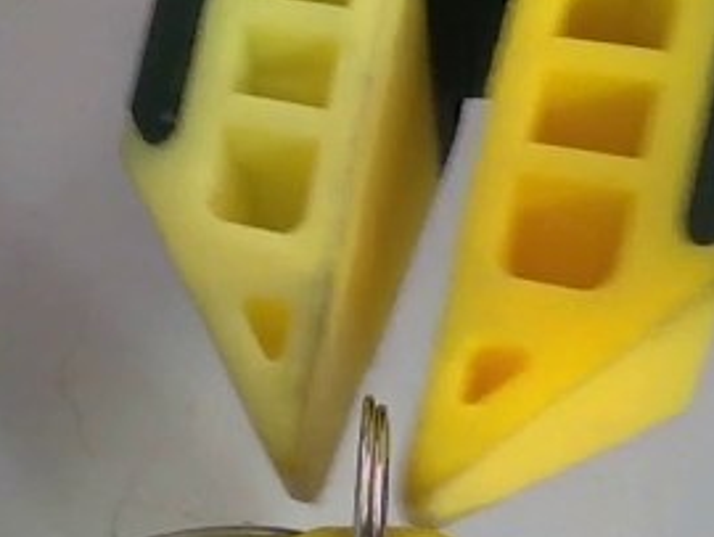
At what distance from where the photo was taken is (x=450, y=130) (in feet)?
0.52

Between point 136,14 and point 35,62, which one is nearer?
point 35,62

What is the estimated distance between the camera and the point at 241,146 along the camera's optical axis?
10.6 centimetres

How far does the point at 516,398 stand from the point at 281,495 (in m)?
0.20

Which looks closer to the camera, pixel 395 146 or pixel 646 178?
pixel 646 178

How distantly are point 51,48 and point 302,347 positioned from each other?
1.356 feet

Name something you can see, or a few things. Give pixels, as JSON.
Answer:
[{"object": "keyring", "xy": [371, 456]}]

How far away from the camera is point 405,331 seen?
33.8cm

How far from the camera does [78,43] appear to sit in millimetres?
479

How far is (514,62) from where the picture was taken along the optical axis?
0.323 ft

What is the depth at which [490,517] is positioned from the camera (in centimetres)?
28.2

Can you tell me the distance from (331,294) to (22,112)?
36.1cm

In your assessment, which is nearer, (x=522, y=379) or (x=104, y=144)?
(x=522, y=379)

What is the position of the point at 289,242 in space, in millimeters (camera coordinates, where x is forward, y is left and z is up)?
(101, 7, 3)

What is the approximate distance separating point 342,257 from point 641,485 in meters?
0.22

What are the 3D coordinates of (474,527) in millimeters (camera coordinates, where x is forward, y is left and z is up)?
(280, -31, -68)

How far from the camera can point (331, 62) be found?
0.348ft

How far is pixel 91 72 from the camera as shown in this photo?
1.507 feet
